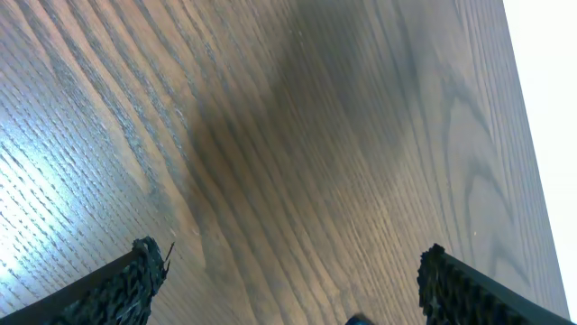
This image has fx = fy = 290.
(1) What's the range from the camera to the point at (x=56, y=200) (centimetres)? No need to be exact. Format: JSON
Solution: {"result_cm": 15}
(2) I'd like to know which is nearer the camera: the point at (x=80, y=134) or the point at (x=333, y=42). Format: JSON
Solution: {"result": "point at (x=80, y=134)"}
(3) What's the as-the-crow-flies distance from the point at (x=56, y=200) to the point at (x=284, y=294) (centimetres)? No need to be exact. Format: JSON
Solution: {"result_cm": 16}
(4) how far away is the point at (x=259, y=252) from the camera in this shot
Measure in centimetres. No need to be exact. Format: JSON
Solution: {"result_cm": 20}
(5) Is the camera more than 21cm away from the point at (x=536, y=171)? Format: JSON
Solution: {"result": true}
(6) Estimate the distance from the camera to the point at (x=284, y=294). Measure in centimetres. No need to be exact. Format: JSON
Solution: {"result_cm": 22}
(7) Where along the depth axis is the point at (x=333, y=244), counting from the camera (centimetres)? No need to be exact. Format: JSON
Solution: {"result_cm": 23}
